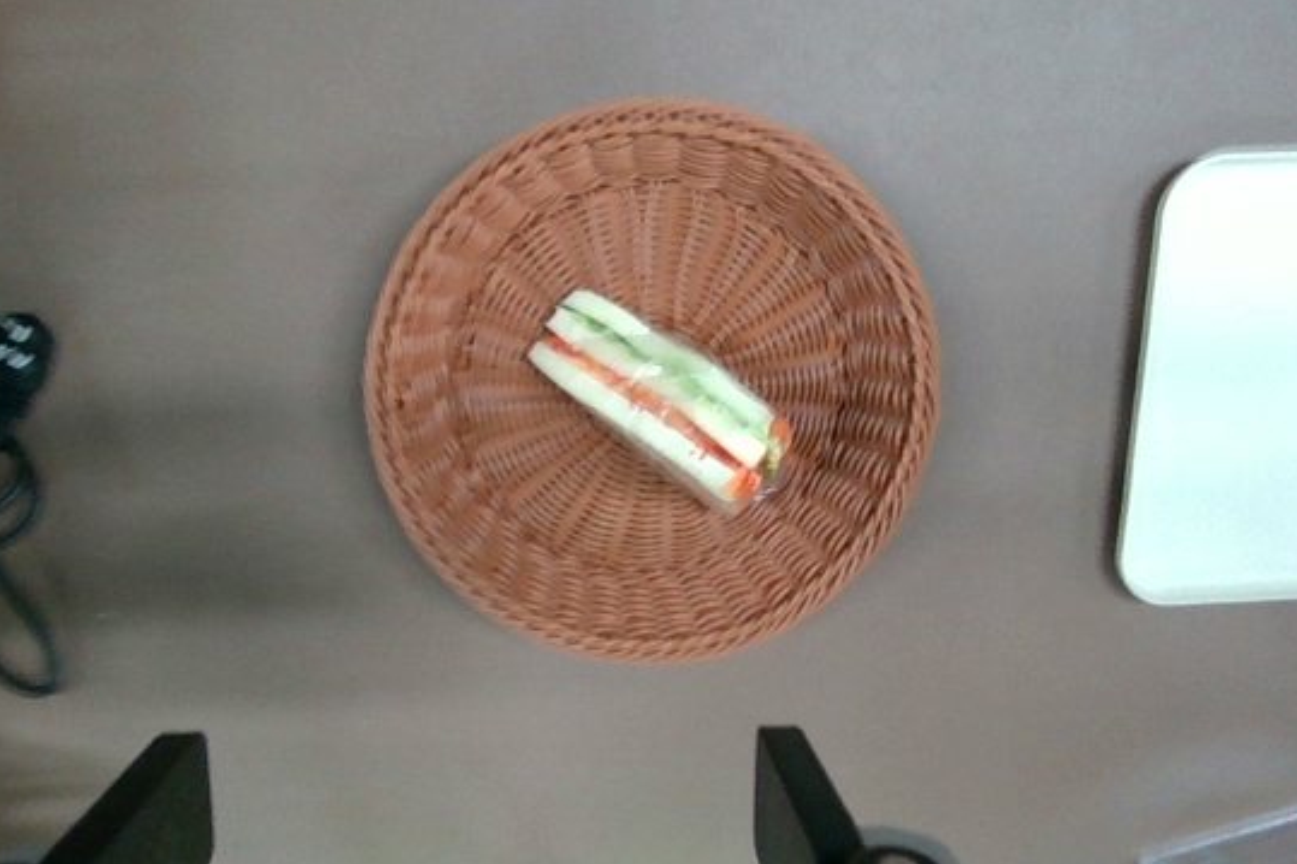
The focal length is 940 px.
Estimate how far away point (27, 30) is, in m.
0.472
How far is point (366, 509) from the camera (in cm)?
54.2
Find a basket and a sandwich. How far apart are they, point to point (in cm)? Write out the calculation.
Basket: at (708, 217), depth ≈ 49.6 cm
Sandwich: at (646, 383), depth ≈ 44.0 cm
Difference across the image ≈ 9.8 cm
Depth difference = 49.6 − 44.0 = 5.6 cm
Distance = √(difference across the image² + depth difference²) = √(9.8² + 5.6²) = 11.3 cm
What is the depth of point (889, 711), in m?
0.587
